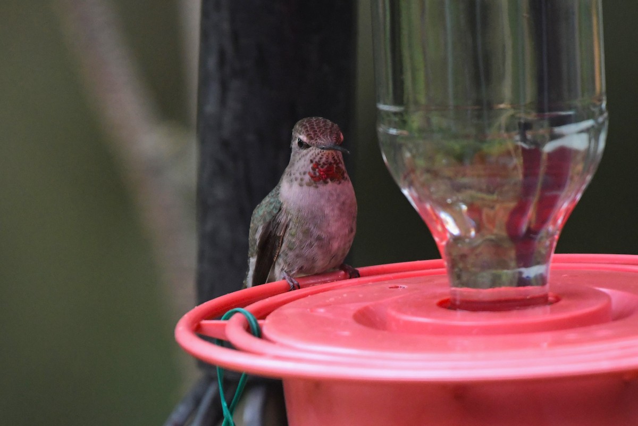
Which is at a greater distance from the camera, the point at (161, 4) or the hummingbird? the point at (161, 4)
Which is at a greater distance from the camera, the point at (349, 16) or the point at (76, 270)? the point at (76, 270)
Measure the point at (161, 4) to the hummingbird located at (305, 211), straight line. 167 mm
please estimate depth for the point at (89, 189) 550 mm
